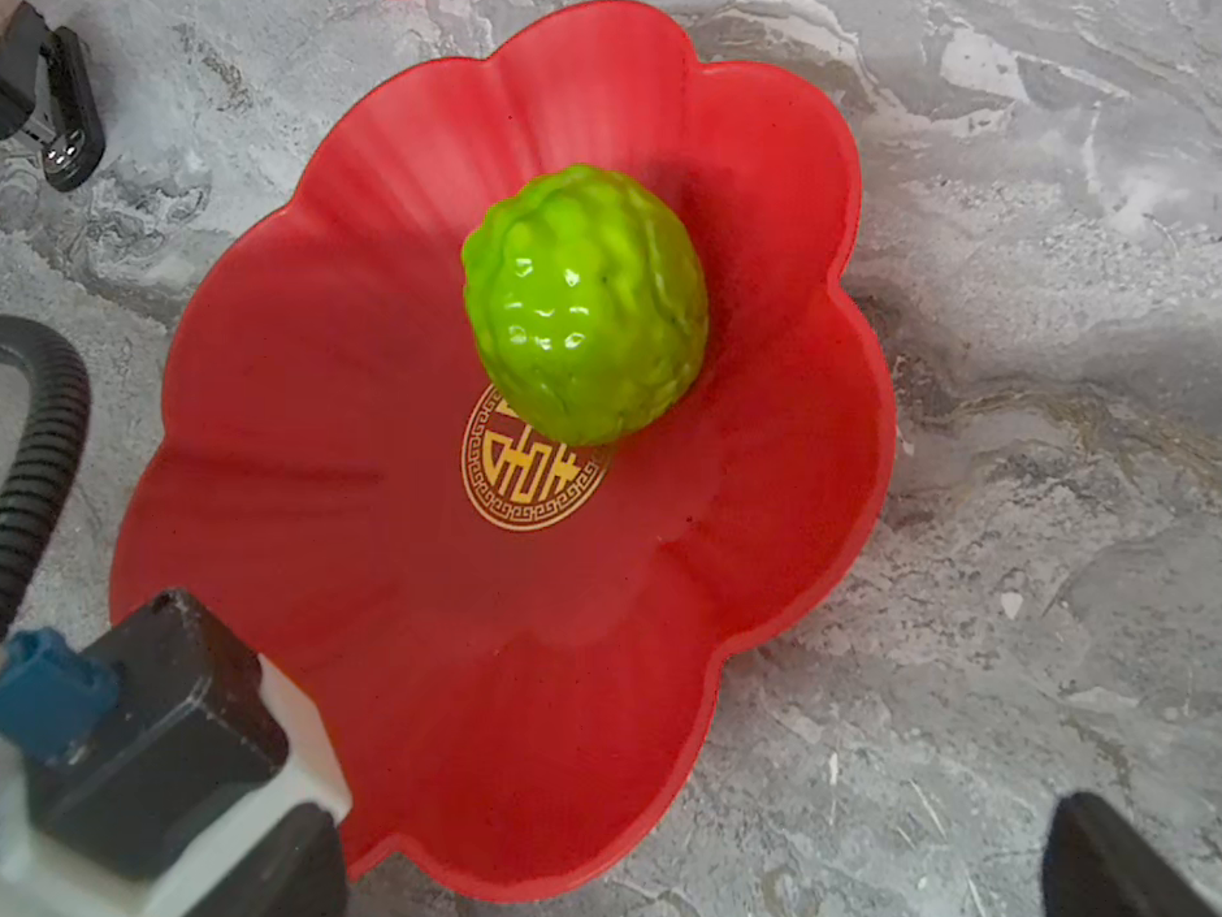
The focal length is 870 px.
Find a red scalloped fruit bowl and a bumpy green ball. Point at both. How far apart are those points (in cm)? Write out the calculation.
Red scalloped fruit bowl: at (503, 596), depth ≈ 27.3 cm
Bumpy green ball: at (581, 264), depth ≈ 22.7 cm
Offset in the image plane ≈ 9.7 cm
Depth offset = 27.3 − 22.7 = 4.6 cm
Straight-line distance = √(offset in the image plane² + depth offset²) = √(9.7² + 4.6²) = 10.7 cm
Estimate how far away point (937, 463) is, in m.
0.238
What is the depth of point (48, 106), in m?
0.504
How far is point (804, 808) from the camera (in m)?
0.217
